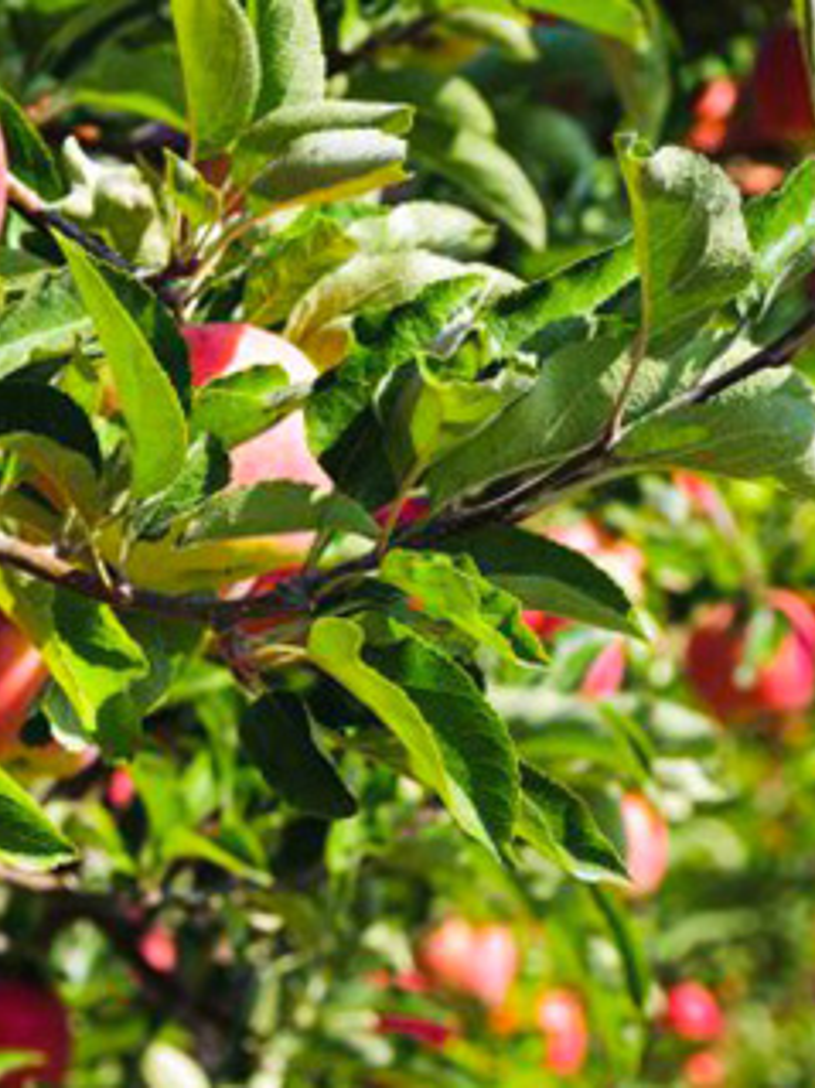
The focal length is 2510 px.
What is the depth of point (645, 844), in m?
1.71
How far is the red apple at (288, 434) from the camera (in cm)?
96.3
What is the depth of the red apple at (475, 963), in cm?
205.3
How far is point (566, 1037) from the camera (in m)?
2.48
